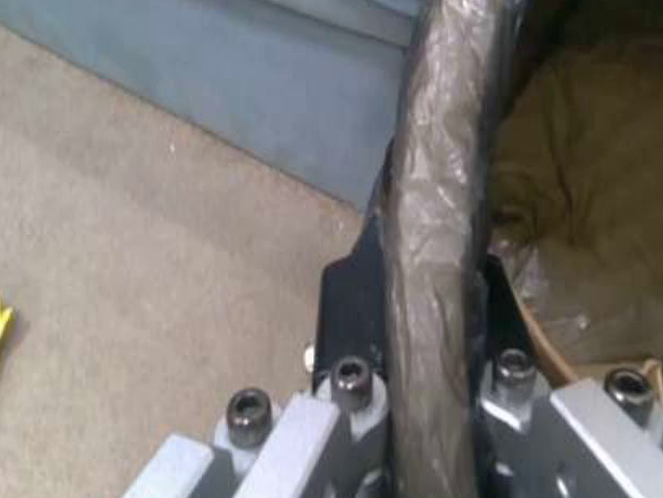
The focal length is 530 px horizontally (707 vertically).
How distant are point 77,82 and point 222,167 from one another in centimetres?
24.8

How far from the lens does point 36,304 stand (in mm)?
549

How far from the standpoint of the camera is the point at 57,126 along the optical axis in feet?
2.247

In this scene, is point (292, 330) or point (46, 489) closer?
point (46, 489)

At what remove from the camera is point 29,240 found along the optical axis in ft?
1.939

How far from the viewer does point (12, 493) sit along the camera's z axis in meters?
0.445

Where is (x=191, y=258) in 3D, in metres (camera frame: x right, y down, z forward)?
(-0.150, 0.008, 0.581)

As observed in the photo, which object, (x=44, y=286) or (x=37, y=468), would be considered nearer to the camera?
(x=37, y=468)

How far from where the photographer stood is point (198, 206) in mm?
618

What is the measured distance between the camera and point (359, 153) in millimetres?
547

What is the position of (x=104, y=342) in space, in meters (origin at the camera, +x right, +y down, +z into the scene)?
(-0.220, 0.068, 0.527)

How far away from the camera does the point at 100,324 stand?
53.8 centimetres

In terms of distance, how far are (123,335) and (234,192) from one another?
0.175 meters

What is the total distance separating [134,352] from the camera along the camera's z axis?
52.1cm

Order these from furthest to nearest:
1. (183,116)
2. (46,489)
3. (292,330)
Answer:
1. (183,116)
2. (292,330)
3. (46,489)

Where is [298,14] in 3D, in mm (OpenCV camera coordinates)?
(-29, -159, 480)

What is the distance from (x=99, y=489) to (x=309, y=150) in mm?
317

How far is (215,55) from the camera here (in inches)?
22.84

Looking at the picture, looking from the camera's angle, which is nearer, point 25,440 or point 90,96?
point 25,440

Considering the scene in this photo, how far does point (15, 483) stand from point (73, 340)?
0.110 meters

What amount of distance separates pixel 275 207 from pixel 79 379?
0.789ft

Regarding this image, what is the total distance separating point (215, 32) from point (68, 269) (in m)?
0.242

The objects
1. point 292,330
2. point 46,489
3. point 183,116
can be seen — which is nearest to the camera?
point 46,489
